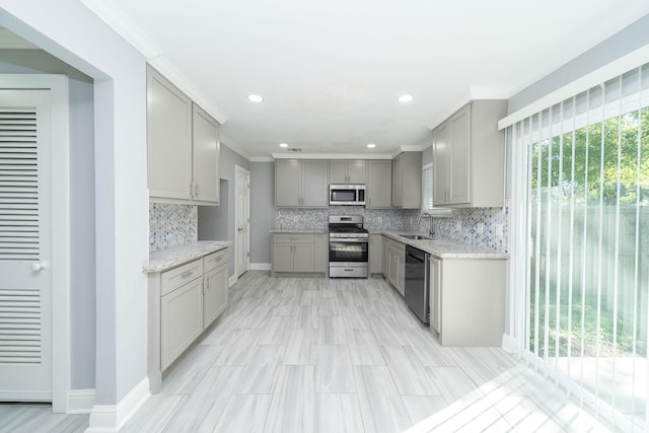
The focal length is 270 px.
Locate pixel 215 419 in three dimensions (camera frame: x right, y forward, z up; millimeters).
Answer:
(-682, 1678, -1269)

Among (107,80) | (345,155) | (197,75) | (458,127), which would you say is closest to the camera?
(107,80)

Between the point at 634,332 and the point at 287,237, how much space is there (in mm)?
4466

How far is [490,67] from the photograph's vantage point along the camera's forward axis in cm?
214

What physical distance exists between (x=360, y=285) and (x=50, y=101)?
433 cm

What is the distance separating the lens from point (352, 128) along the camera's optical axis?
3684mm

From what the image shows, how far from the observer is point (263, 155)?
5.59 metres

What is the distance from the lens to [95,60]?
1471 mm

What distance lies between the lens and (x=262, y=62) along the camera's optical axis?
81.4 inches

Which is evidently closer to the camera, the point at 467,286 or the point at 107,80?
the point at 107,80

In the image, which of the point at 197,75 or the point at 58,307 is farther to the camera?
the point at 197,75

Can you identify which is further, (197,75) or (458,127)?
(458,127)

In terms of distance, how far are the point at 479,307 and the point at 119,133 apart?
3.24 m

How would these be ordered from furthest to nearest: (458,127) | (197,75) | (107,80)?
(458,127) > (197,75) > (107,80)

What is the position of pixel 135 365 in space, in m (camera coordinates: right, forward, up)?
(-1.25, 1.77, -0.98)

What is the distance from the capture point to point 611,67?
1.53m

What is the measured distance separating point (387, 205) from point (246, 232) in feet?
9.68

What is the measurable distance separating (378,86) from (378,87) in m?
0.02

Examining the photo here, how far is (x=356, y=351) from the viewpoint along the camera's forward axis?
2.52 metres

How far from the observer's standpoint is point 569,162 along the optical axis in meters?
1.90

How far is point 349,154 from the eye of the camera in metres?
5.37

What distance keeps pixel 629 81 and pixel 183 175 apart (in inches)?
123

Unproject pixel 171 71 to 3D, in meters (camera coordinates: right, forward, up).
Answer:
(-1.22, 2.14, 1.16)
